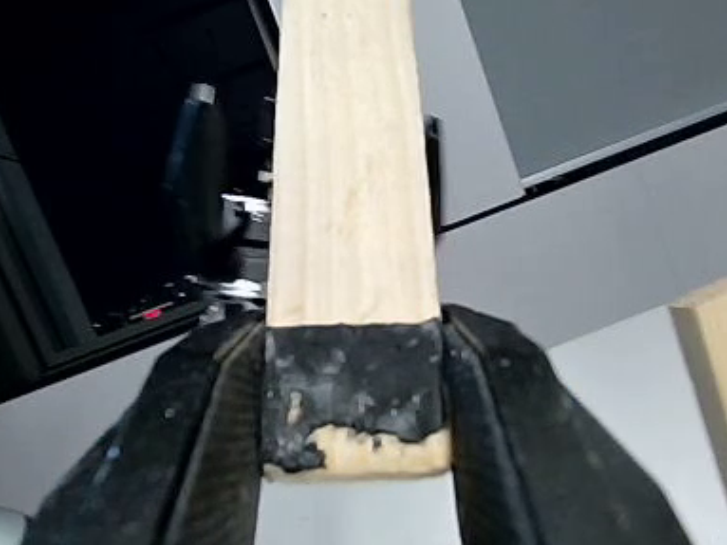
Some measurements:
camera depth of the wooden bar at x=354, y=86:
11 cm.
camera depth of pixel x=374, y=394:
8 cm.
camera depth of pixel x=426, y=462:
8 cm.
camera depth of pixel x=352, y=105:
11 cm.
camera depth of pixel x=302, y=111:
11 cm.
